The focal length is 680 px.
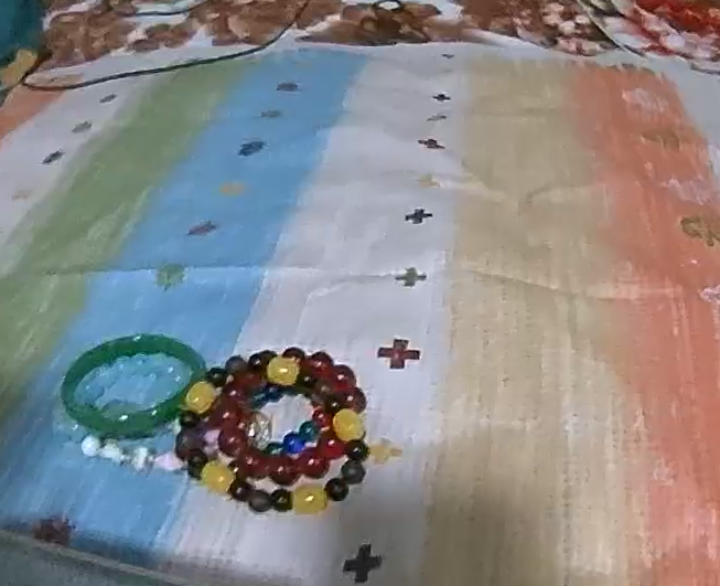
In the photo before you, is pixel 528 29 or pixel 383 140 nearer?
pixel 383 140

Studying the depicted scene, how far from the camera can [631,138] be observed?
50.8 centimetres

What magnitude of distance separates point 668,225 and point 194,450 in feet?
1.044

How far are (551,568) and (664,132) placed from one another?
0.415 metres

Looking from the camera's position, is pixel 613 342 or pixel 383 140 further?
pixel 383 140

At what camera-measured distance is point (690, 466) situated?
0.264 meters

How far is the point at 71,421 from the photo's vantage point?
0.311 m

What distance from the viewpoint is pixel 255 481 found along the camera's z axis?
0.277 metres

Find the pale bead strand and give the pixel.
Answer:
(130,457)

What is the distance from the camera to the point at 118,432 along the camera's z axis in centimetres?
29.6

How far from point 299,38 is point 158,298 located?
1.521ft

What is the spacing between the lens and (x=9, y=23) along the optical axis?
810 millimetres

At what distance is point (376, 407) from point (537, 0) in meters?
0.649

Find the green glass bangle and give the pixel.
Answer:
(130, 384)

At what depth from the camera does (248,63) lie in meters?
0.678

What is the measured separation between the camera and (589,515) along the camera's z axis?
0.817 ft

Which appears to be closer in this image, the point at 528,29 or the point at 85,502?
the point at 85,502

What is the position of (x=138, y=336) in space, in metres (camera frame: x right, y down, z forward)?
(-0.117, 0.020, 0.348)

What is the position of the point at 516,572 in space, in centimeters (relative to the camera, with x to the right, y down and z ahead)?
(5.9, 10.2, 23.1)
